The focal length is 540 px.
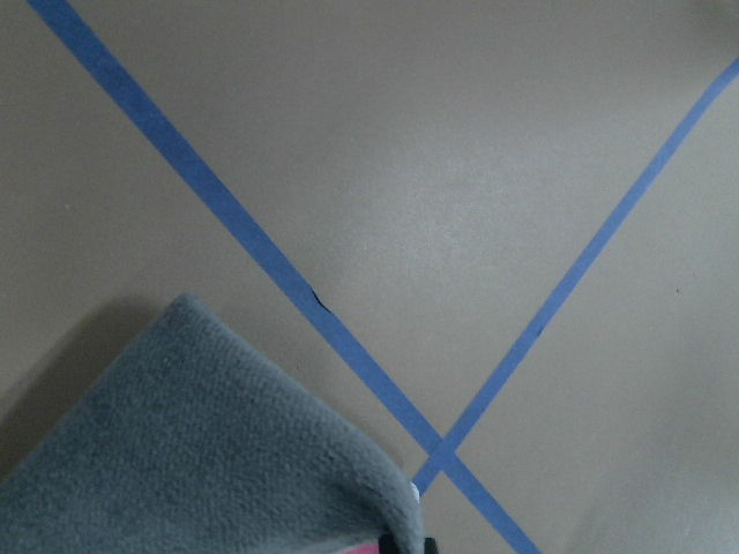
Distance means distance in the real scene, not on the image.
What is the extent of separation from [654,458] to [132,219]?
325mm

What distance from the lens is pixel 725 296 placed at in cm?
36.7

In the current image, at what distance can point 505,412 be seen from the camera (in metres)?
0.27

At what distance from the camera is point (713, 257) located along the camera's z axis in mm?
359

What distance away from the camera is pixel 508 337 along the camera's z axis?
271mm

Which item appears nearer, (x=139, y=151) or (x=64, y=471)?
(x=64, y=471)

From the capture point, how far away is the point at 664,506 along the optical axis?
1.106ft

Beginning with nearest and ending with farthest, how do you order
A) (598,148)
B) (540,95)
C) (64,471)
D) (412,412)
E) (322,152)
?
(64,471)
(322,152)
(412,412)
(540,95)
(598,148)

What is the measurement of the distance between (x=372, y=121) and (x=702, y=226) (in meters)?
0.25

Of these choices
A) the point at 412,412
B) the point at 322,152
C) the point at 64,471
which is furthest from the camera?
the point at 412,412

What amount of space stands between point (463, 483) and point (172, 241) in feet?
0.57

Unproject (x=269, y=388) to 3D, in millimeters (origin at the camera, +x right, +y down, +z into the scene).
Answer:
(-34, 37, 182)

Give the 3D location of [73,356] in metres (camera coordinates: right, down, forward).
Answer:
(-0.098, 0.025, 0.177)

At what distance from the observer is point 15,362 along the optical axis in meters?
0.17

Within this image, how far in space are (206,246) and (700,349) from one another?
324 millimetres

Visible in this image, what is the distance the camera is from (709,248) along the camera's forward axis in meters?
0.36

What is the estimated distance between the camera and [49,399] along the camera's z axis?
17.4cm

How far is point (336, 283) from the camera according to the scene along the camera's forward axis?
22.4 cm

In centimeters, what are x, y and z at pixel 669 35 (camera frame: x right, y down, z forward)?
(18.6, -15.2, 33.1)

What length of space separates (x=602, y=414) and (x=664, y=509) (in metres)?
0.09

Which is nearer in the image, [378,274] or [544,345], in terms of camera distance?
[378,274]

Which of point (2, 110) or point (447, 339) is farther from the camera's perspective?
point (447, 339)

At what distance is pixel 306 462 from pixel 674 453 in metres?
0.28
